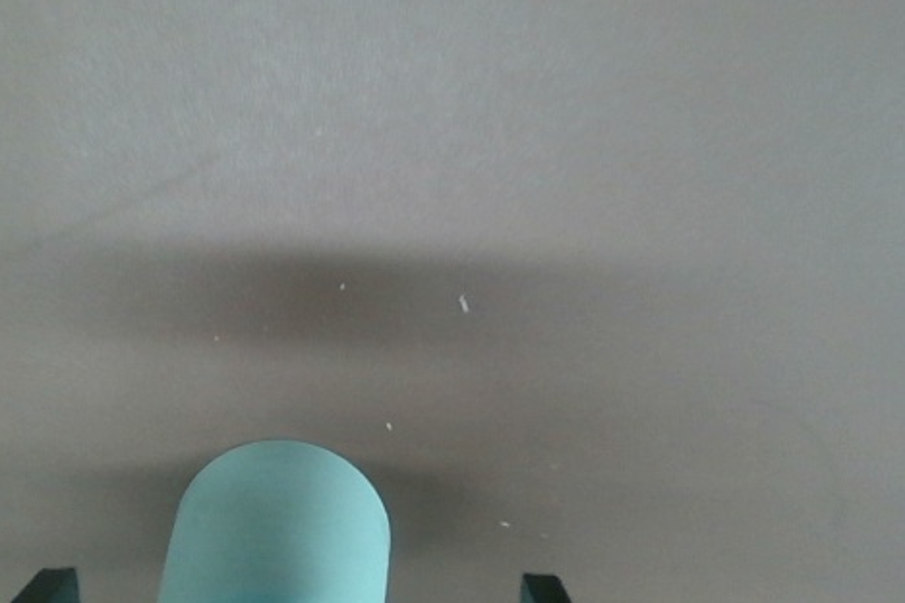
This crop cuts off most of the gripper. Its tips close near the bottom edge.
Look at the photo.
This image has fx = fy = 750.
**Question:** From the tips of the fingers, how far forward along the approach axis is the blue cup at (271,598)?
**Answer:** 12 millimetres

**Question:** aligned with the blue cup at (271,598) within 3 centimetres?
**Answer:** Yes

